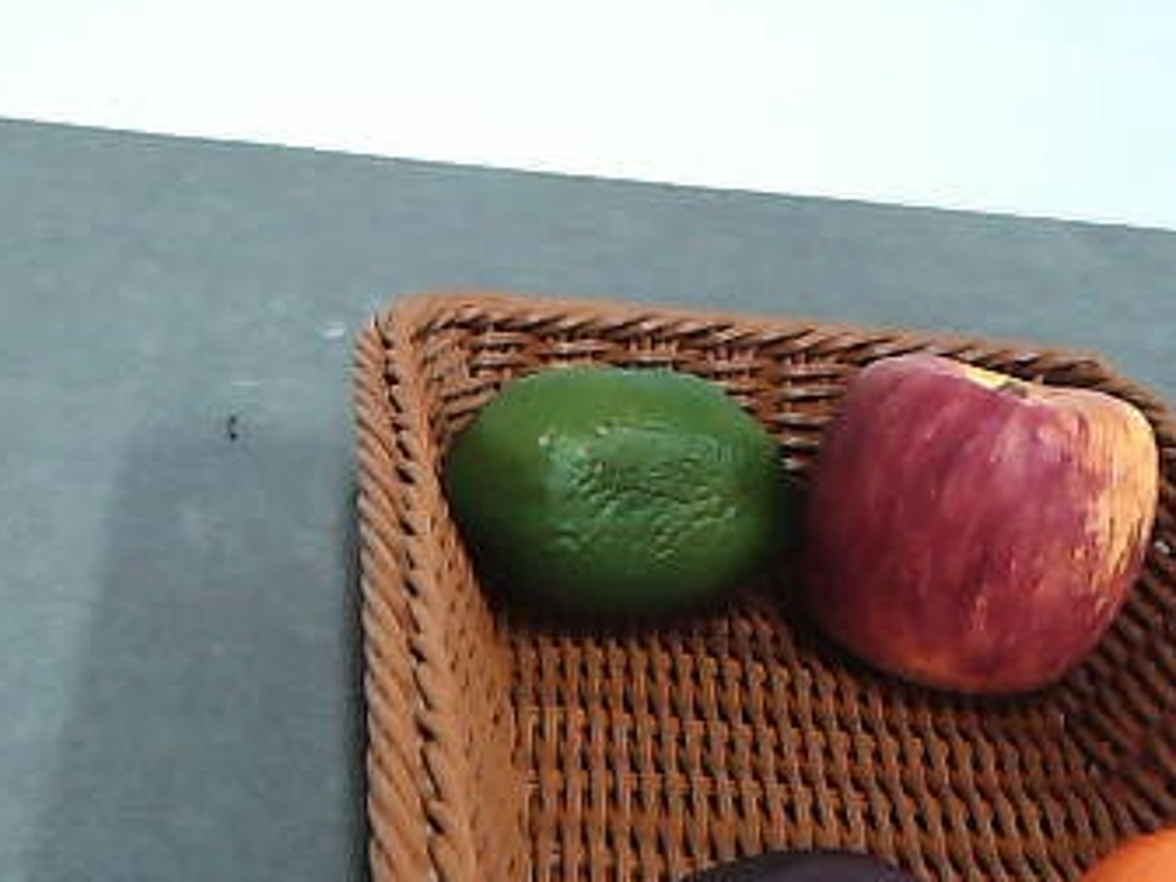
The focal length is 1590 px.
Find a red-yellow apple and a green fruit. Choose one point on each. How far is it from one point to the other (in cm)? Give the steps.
Red-yellow apple: pixel (981, 509), depth ≈ 32.5 cm
Green fruit: pixel (614, 491), depth ≈ 34.3 cm
Gap in the image plane ≈ 7.2 cm
Depth gap = 34.3 - 32.5 = 1.8 cm
Straight-line distance = √(gap in the image plane² + depth gap²) = √(7.2² + 1.8²) = 7.4 cm
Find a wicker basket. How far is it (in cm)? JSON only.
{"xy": [561, 771], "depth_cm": 32.7}
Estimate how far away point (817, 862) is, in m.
0.221
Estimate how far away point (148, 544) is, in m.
0.409
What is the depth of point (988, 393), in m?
0.335
